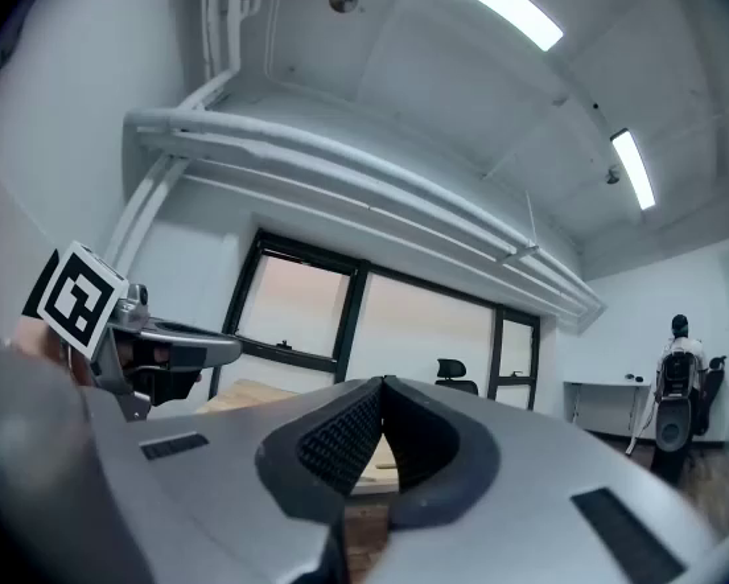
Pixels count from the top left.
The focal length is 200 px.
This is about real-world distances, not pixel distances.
| distance from pixel column 473, row 329 to pixel column 423, row 292 | 2.3 feet. |
| pixel column 453, row 333 distance to camera | 6.0 feet. |
| depth gap pixel column 503, row 301 vs pixel column 341, row 243 | 1.4 feet. |
